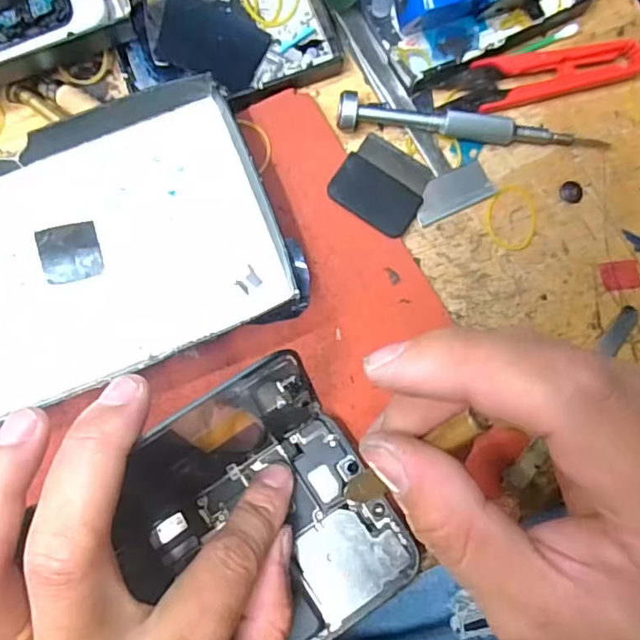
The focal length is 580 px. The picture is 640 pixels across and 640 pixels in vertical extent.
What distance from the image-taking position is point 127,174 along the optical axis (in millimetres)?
247

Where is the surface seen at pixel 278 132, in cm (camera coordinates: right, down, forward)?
(-1.9, -8.6, 26.4)

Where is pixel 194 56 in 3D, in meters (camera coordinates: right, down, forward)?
(-0.058, -0.122, 0.265)

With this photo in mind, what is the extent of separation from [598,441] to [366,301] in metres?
0.148

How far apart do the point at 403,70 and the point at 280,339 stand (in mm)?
137

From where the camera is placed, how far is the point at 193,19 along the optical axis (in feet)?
0.868

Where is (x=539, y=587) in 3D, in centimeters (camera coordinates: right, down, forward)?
(5.6, 6.9, 14.9)

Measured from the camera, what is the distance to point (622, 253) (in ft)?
0.888

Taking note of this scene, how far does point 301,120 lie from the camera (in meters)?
0.266

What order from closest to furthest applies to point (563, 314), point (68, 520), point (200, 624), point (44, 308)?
point (68, 520)
point (200, 624)
point (44, 308)
point (563, 314)

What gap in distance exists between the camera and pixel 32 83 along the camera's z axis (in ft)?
0.852

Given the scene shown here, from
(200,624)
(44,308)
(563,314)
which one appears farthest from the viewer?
(563,314)

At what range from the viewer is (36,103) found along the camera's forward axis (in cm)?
25.7

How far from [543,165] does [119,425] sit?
224 millimetres

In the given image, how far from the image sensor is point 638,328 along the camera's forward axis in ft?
0.877

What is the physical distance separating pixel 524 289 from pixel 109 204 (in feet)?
0.619

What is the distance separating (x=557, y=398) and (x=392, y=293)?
0.474 feet

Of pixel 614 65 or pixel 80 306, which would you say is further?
pixel 614 65

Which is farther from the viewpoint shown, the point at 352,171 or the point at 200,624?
the point at 352,171

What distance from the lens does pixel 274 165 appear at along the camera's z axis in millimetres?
263

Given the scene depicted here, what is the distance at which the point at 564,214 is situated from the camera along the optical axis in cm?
27.3

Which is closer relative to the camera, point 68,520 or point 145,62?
point 68,520

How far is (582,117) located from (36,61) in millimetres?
254
